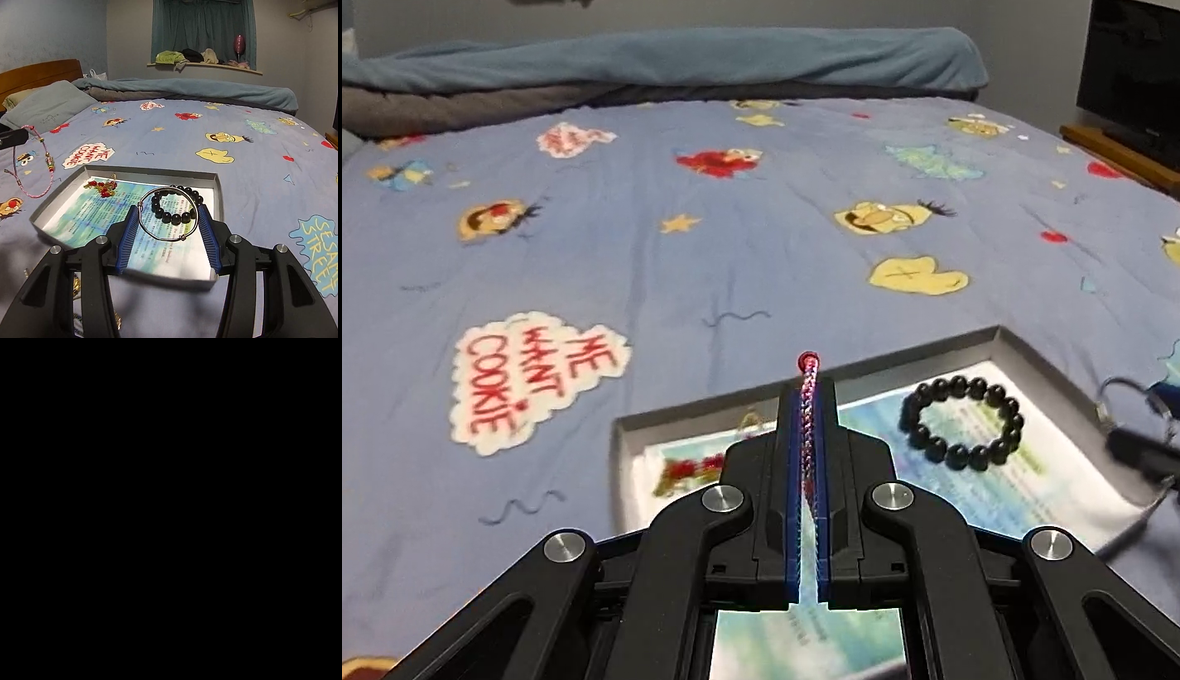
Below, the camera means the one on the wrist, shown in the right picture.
1. Report the point-to-point distance between the tray near (1042, 368) and point (599, 390).
0.323 metres
2. Tell me: point (599, 390) or the TV near (1174, 83), which is nearer the camera?
point (599, 390)
3. The tray near (1042, 368) — depth?
0.331 metres
4. How far is point (583, 270) from me, looking through this camera?
0.492 metres
5. i need the depth for point (831, 674)
0.207 metres
6. How much distance separates the camera from point (650, 425)?
0.315 metres
7. Check whether point (952, 13) lies at a greater depth than point (604, 143). (yes/no)
yes
8. What's the range from the camera to point (589, 404)?
0.352 metres
